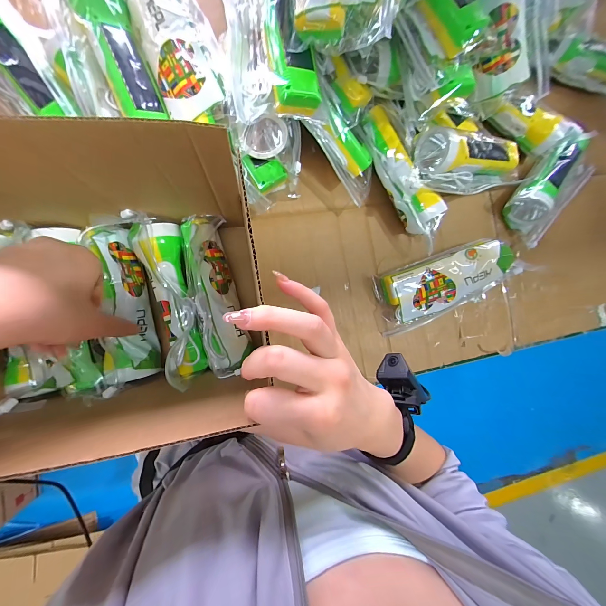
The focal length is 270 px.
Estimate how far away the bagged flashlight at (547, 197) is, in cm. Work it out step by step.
Opposite edges: (591, 133), (512, 231)
True size ~ 18.5 cm
Size in pixels = sqrt((591 - 512)**2 + (231 - 133)**2) = 126 px
Distance = focal length * true size / size in pixels = 270 * 18.5 / 126 = 39.6 cm
